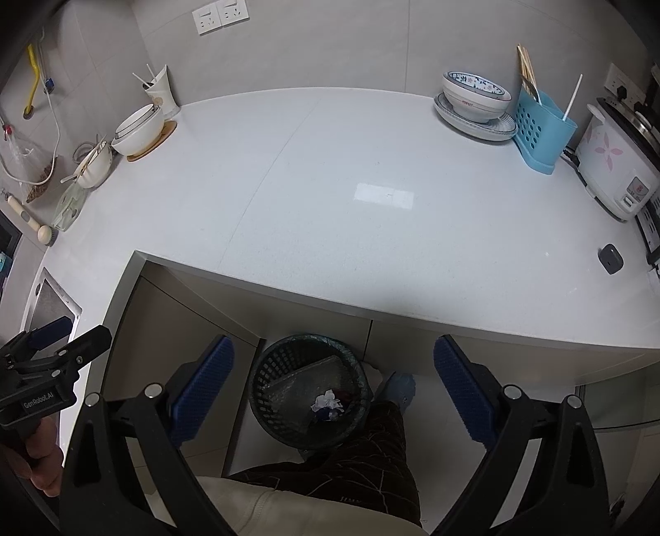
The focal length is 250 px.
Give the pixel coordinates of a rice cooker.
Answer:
(615, 161)

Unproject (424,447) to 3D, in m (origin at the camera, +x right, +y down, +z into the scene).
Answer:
(0.365, 0.733, 0.810)

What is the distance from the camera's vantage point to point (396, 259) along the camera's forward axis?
297mm

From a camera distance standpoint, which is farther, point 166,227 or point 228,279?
point 166,227

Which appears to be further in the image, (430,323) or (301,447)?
(301,447)

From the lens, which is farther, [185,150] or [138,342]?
[185,150]

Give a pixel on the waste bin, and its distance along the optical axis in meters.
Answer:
(307, 392), 0.673 meters

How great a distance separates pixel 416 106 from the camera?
0.47m

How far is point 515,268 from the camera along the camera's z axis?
0.906 ft

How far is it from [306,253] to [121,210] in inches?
18.63

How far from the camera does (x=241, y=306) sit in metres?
0.54

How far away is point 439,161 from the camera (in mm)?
376

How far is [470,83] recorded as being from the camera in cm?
40.7

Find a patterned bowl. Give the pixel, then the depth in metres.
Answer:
(474, 95), 0.338 metres

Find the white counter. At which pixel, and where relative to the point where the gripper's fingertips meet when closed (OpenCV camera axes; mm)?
(371, 215), offset (47, -107, 201)

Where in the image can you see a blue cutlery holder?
(540, 124)

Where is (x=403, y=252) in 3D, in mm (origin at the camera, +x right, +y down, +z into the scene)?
(81, -20, 300)

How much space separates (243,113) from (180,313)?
20.43 inches

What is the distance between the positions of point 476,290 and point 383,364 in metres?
0.58

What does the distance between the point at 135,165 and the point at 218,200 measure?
0.41 m

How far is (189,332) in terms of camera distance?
570 mm

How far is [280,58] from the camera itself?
48.1 cm
